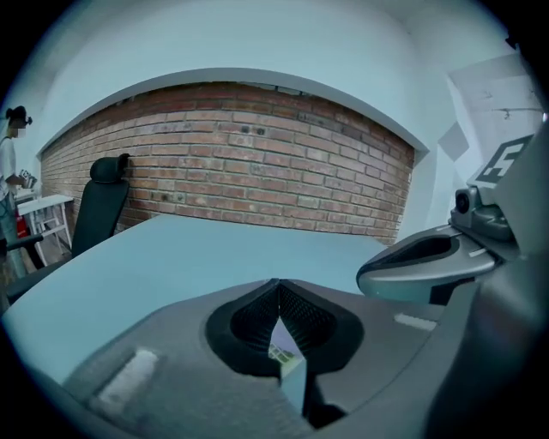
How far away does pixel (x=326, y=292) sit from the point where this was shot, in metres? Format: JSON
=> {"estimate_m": 0.075}
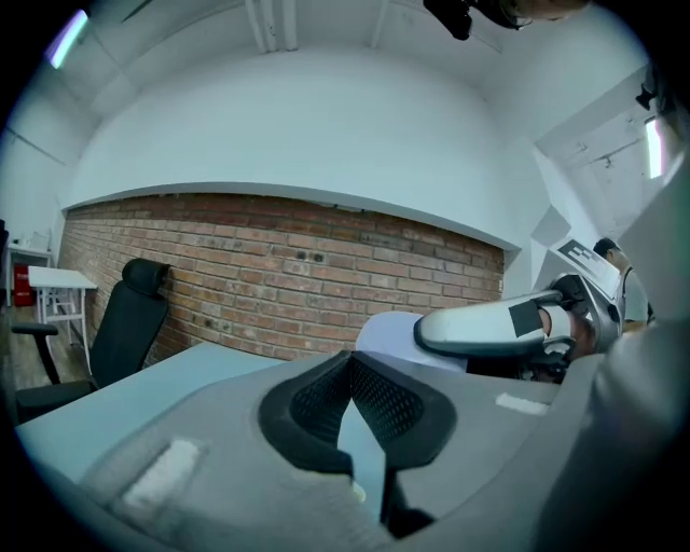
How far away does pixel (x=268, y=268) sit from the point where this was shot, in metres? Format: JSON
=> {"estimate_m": 0.618}
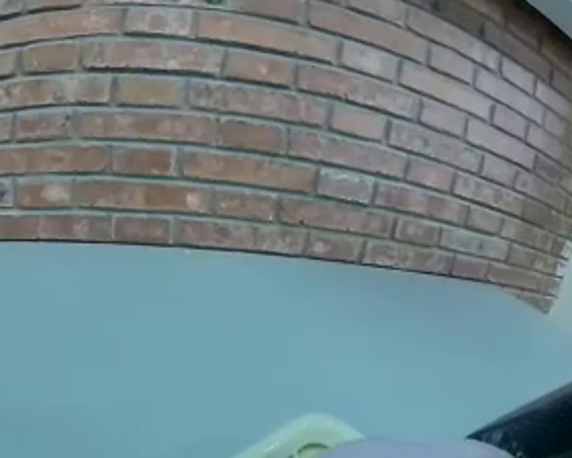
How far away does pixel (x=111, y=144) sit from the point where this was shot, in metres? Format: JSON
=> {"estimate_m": 0.497}
